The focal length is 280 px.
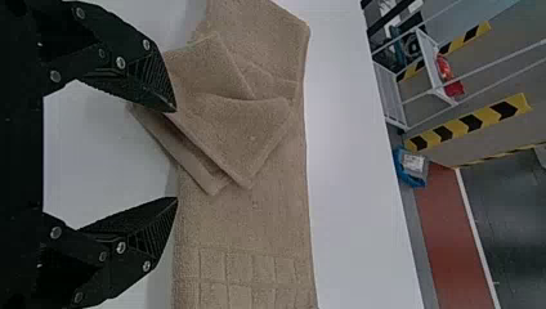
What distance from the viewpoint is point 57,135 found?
0.240 metres

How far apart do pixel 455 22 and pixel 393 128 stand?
3.027 ft

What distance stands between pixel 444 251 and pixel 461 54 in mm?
1484

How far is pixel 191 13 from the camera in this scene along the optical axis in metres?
0.376

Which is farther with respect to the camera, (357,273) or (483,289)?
(483,289)

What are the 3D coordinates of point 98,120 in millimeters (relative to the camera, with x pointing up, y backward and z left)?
(31, -264, 170)

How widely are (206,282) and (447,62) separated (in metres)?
2.239

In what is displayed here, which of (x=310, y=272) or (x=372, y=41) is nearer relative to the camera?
(x=310, y=272)

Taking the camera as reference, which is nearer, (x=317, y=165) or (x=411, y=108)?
(x=317, y=165)

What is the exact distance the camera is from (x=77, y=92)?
0.262m

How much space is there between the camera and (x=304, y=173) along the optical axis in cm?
38.2

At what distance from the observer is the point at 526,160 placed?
441.0cm

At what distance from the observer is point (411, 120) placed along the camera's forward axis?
2247 millimetres

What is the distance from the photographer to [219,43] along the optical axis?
1.001 feet

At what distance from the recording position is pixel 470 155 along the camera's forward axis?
2346 mm

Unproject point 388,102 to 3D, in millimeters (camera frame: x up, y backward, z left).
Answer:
(404, -2209, -880)

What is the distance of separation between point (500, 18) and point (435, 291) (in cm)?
190.2

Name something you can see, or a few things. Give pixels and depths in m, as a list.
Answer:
- towel (258, 218): 0.318 m
